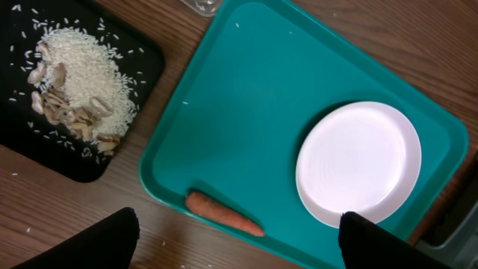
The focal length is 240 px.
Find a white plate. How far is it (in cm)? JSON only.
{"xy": [359, 161], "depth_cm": 35.3}
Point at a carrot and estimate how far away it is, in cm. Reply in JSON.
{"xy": [202, 205], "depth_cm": 31.4}
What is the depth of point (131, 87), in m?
0.300
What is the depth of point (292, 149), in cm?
34.1
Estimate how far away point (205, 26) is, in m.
0.298
